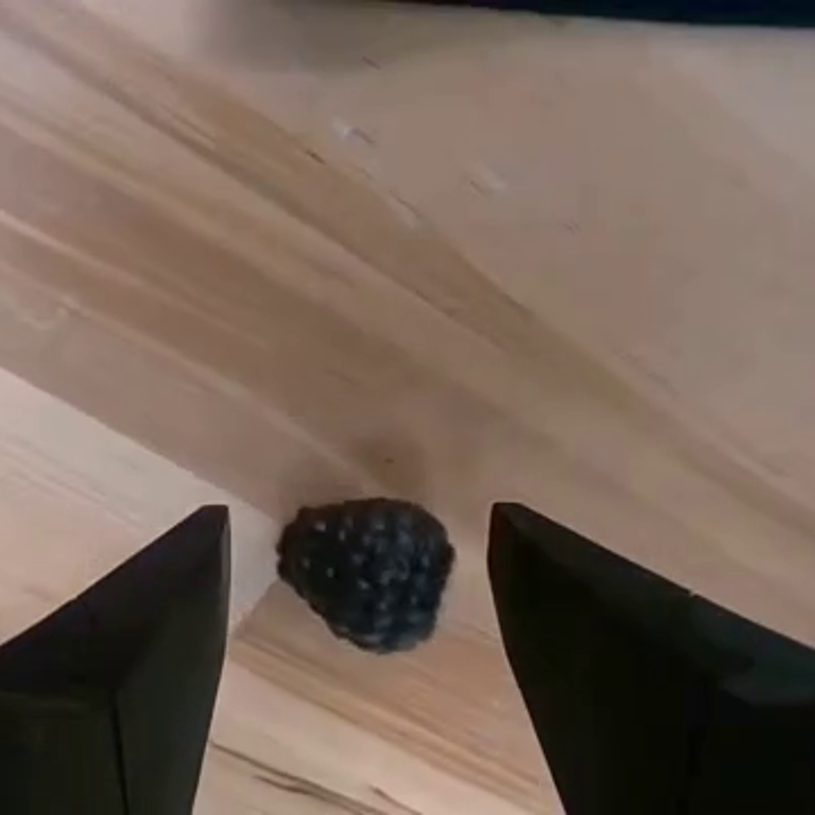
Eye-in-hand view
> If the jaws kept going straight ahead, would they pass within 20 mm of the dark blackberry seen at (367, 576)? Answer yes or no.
Yes
